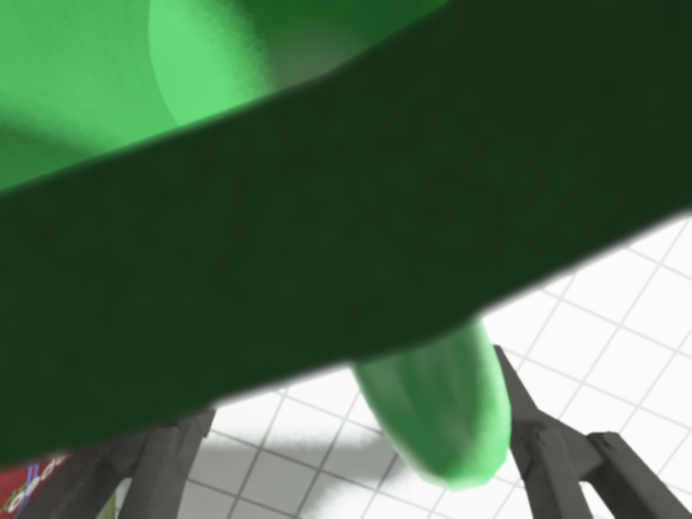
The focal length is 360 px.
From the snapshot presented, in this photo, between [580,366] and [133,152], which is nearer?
[133,152]

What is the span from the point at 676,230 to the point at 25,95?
174 mm

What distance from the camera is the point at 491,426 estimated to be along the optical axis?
0.076ft

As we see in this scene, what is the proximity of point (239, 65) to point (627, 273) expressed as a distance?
145 mm

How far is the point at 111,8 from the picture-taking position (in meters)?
0.086

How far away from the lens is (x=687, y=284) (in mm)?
125

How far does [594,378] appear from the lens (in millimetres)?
132

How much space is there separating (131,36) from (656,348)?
7.76 inches

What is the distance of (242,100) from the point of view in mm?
106

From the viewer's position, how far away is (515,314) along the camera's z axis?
0.415 ft

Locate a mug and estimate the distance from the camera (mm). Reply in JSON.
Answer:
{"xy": [315, 202], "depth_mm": 4}

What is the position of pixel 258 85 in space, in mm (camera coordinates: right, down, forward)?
(-26, -52, 106)

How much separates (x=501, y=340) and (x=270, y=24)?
0.417 feet

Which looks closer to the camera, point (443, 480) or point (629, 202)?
point (629, 202)

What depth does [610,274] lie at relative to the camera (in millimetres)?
124

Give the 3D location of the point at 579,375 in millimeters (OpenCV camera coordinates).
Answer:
(87, 43, 132)

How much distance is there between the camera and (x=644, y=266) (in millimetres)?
123
